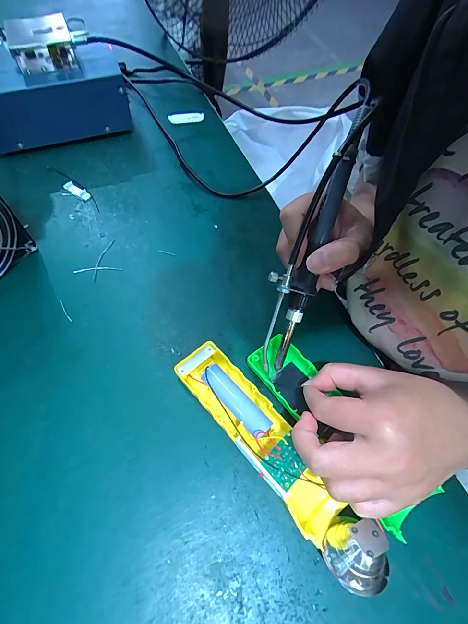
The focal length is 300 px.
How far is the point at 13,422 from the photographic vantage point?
232 mm

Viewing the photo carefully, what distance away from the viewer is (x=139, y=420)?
247 millimetres

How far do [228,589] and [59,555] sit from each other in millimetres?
120

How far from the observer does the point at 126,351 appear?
0.272 metres

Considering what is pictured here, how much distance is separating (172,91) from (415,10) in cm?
34.6

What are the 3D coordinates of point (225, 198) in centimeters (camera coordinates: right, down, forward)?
(-1.2, -14.0, 37.3)

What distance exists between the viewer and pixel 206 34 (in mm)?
629

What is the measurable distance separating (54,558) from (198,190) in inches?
14.81

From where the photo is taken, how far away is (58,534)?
20.2 centimetres

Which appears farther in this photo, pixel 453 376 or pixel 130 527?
pixel 453 376

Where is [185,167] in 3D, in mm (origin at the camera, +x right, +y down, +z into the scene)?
(-65, -188, 392)

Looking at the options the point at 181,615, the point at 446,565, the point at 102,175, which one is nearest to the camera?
the point at 181,615

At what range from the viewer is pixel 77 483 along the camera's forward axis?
0.220 metres

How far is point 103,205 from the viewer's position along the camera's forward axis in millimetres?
348

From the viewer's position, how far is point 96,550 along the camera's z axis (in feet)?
0.659

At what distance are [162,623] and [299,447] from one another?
147mm

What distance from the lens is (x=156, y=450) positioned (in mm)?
236

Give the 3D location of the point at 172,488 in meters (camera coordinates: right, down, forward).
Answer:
(-0.048, 0.137, 0.224)

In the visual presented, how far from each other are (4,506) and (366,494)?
251 millimetres

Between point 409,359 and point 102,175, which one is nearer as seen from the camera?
point 409,359

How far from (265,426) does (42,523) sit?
17.6cm

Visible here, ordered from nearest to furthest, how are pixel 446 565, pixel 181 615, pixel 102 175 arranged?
pixel 181 615 → pixel 446 565 → pixel 102 175

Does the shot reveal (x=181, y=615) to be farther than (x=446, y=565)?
No
